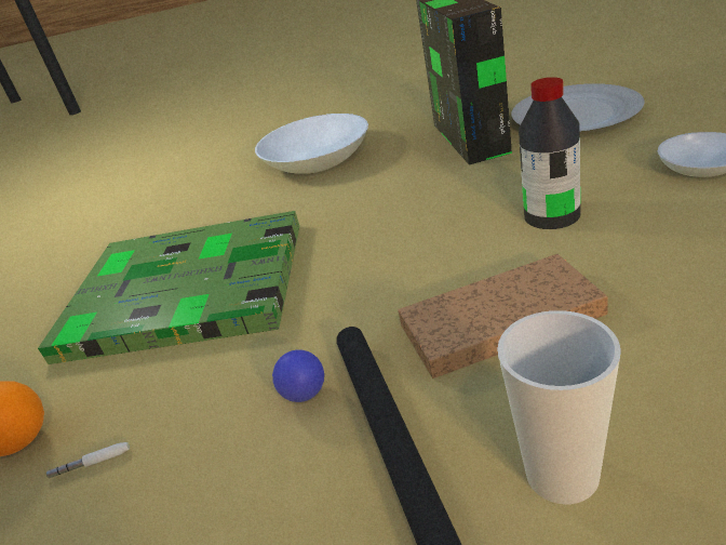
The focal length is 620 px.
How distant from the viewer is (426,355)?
505 mm

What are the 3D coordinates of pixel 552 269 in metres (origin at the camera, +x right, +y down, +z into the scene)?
(0.173, -0.002, 0.564)

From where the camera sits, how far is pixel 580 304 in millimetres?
517

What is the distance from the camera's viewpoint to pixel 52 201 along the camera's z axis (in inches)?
40.42

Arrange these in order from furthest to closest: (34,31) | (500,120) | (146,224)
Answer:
(34,31) → (146,224) → (500,120)

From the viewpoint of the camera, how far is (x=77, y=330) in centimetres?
63.8

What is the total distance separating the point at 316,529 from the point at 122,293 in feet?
1.256

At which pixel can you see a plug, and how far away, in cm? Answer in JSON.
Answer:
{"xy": [91, 459], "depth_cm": 50.3}

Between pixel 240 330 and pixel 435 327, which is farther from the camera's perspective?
pixel 240 330

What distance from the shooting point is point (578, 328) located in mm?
373

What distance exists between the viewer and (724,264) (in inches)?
21.81

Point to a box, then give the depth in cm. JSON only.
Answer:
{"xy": [179, 290], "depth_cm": 66.3}

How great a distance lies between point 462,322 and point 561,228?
0.651 ft

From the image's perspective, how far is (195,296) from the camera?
64.6 cm

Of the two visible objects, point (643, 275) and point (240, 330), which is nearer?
point (643, 275)

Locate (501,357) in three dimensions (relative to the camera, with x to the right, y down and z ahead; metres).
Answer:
(0.079, 0.048, 0.354)

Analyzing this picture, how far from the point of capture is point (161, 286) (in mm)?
678

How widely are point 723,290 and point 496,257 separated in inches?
8.03

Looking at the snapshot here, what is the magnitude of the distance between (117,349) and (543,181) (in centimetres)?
46.3
